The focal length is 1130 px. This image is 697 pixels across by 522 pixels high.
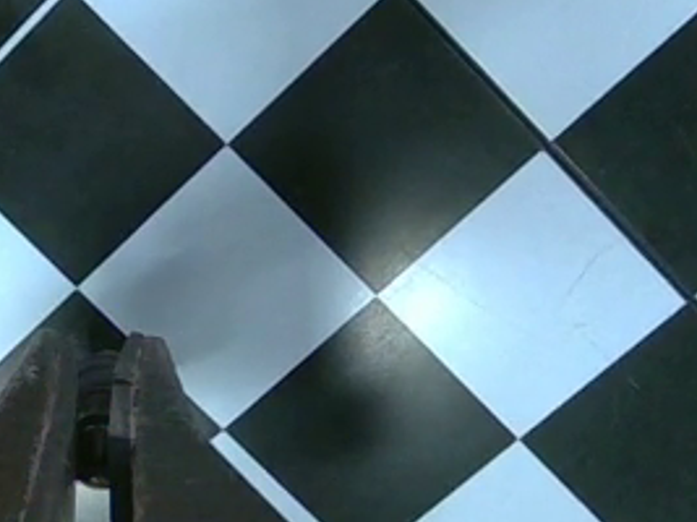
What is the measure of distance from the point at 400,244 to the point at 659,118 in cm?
3.9

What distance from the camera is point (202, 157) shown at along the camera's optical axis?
0.161m

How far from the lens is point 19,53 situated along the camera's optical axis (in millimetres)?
155

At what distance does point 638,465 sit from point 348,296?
0.051m

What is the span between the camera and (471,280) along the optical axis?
17.0cm

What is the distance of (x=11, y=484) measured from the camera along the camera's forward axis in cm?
9.0

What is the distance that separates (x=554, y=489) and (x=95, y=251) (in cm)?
7.9

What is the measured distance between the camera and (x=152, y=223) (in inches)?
6.44

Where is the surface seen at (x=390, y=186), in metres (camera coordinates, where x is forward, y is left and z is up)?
(0.165, -0.005, 0.011)

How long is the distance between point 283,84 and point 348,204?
20mm

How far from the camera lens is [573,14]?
0.160 metres

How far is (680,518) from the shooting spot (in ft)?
0.602

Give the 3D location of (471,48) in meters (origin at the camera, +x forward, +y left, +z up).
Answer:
(0.160, -0.016, 0.030)

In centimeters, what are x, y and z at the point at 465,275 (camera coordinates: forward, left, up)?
(16.9, -1.6, -0.2)

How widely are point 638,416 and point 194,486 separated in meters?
0.102

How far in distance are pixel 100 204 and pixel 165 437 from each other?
0.217ft

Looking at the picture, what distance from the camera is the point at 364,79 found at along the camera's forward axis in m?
0.160

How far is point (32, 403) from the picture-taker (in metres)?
0.111
